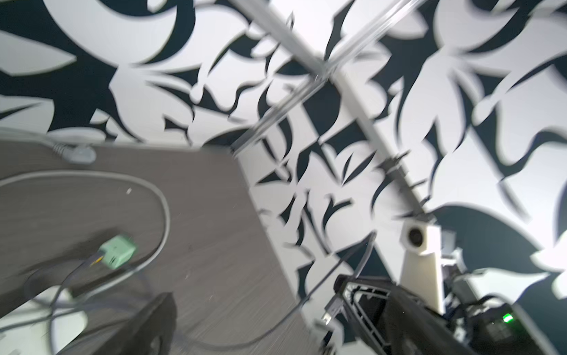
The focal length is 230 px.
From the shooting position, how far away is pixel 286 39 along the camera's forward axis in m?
0.508

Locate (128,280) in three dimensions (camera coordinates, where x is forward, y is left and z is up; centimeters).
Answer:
(40.8, 28.1, -17.5)

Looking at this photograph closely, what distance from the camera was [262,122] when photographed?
839 millimetres

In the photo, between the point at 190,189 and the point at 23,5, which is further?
the point at 190,189

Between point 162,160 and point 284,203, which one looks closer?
point 162,160

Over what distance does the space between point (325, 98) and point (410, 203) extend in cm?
38.8

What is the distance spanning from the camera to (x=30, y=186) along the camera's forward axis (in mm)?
360

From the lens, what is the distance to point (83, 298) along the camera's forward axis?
1.137 feet

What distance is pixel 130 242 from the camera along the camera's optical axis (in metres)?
0.438

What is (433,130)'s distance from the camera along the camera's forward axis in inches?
24.27

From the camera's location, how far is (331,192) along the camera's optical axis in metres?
0.758

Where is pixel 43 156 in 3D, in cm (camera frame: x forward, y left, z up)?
(39.3, 42.6, 3.4)

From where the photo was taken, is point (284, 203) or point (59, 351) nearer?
point (59, 351)

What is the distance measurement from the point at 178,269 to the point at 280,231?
1.399 feet

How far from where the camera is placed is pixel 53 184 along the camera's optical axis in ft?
1.263

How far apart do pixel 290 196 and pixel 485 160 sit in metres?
0.539

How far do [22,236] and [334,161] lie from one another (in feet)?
2.312

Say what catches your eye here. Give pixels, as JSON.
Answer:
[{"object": "grey cable", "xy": [261, 337]}]
